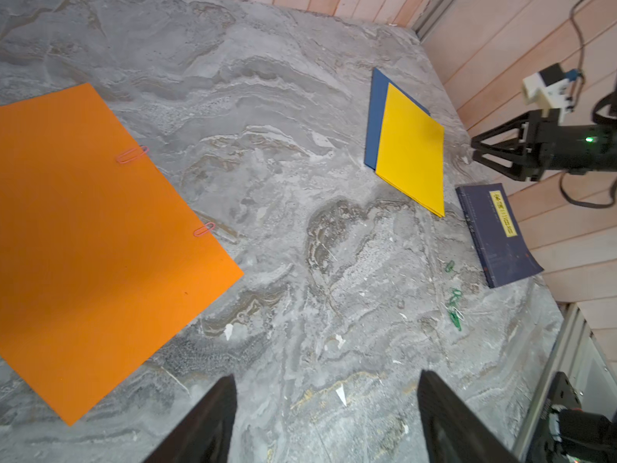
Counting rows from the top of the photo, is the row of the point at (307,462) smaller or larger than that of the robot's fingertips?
The row number is larger for the point at (307,462).
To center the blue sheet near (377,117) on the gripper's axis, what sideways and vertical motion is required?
The move is 8.3 cm to the right and 5.9 cm up.
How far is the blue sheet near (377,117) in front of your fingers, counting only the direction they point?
41.0 cm forward.
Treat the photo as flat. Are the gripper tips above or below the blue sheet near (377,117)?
In the photo, the gripper tips are below the blue sheet near (377,117).
